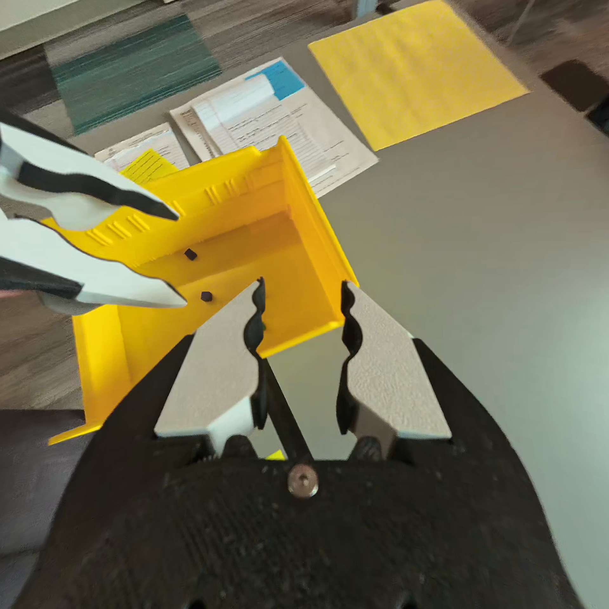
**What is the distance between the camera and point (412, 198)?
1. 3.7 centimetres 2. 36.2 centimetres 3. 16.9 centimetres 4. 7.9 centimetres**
2.

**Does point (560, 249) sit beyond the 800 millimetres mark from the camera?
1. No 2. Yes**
1.

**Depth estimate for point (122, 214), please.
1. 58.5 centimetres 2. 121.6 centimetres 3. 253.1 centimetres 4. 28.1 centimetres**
4.

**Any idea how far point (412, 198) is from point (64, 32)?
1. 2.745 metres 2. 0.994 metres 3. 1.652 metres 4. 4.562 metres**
1.

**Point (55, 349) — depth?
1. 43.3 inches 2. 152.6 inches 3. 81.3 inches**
1.

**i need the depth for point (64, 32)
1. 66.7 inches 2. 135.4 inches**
1.

